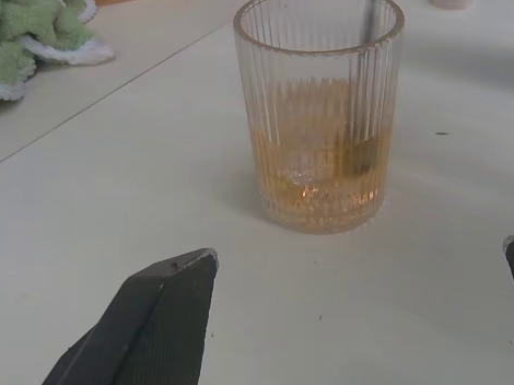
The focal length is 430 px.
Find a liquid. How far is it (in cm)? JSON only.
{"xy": [320, 163], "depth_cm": 19.0}
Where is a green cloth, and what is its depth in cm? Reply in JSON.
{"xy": [22, 26], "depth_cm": 30.9}
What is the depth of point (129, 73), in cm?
32.9
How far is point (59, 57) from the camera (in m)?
0.327
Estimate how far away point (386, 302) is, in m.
0.178
